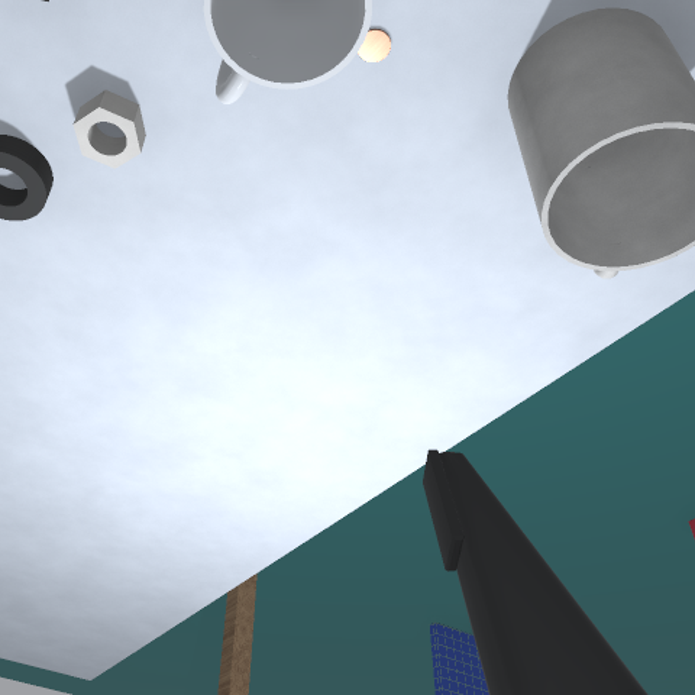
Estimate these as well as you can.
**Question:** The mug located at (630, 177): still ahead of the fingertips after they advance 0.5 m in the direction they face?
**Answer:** no

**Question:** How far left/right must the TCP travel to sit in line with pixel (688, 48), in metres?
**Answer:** 0.256 m to the right

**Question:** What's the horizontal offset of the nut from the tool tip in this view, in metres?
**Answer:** 0.084 m to the left

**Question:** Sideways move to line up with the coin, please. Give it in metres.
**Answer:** 0.082 m to the right

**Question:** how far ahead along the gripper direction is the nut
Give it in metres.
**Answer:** around 0.378 m

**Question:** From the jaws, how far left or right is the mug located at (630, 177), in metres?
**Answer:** 0.231 m to the right

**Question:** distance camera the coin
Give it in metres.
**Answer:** around 0.431 m

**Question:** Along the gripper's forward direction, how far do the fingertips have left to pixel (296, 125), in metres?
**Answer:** around 0.376 m

